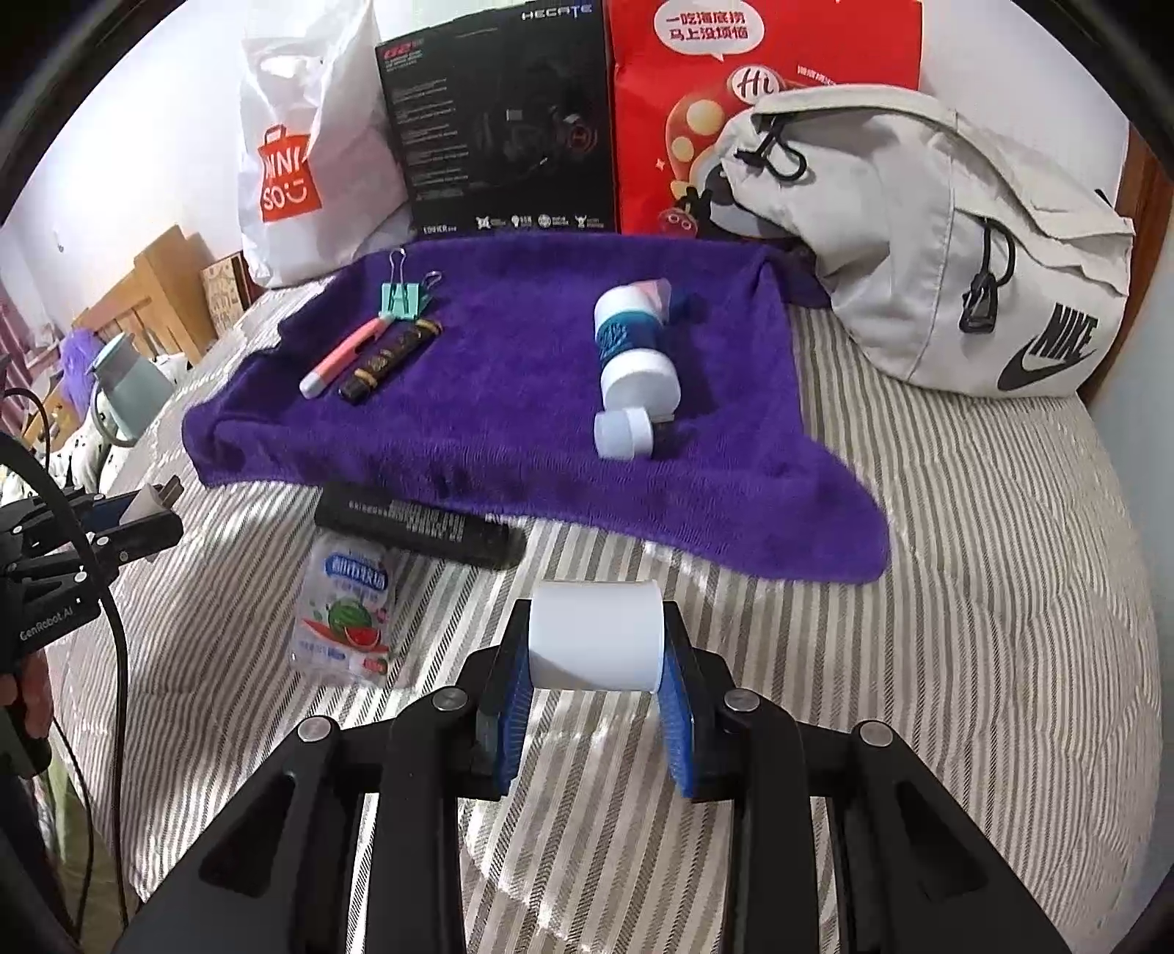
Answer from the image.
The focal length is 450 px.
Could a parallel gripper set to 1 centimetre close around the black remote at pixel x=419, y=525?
nope
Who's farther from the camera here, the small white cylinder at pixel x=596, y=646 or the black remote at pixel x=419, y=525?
the black remote
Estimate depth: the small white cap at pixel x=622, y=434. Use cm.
about 18.8 centimetres
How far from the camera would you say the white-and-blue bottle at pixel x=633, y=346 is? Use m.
about 0.197 metres
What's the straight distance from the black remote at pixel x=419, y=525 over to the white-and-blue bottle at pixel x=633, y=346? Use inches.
about 4.8 inches
